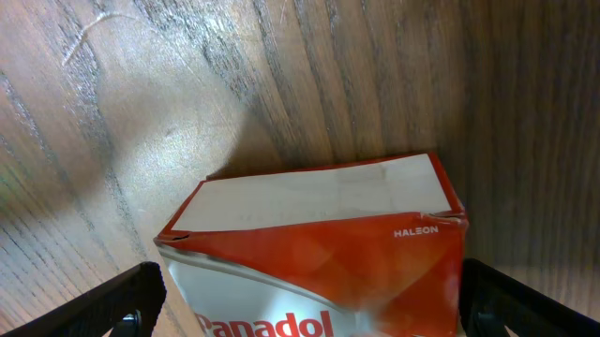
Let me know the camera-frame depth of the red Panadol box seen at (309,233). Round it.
7 cm.
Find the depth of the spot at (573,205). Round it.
9 cm.
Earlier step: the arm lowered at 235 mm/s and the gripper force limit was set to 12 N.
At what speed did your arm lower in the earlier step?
235 mm/s
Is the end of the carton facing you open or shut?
It looks shut
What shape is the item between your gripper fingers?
It is a rectangular box with flat sides and straight edges.
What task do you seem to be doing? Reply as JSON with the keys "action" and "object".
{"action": "grasping", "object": "Panadol box"}
